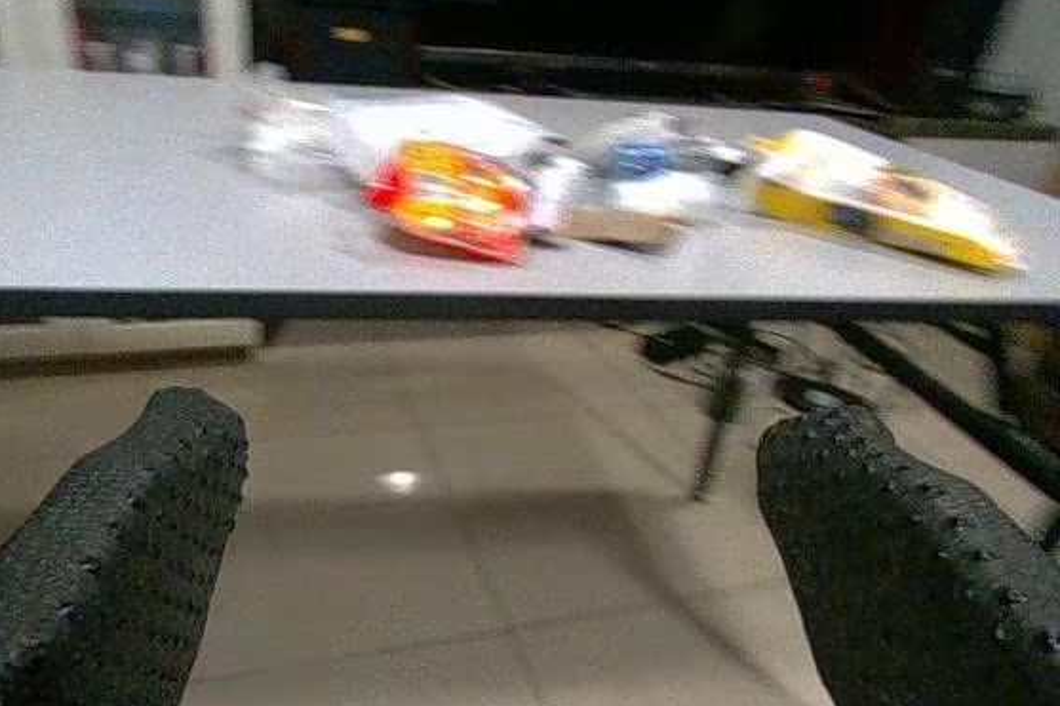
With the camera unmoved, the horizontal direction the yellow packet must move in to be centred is left.
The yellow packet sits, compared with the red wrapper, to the right in the photo.
